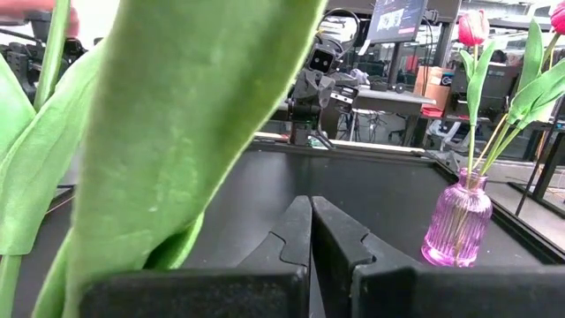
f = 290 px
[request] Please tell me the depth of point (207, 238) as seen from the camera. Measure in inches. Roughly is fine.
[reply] 15
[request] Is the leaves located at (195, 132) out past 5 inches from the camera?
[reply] no
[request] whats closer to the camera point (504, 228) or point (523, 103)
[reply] point (523, 103)
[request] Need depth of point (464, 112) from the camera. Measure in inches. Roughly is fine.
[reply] 88
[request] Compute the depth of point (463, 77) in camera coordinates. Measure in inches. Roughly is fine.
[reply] 86
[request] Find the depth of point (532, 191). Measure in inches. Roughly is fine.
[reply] 114
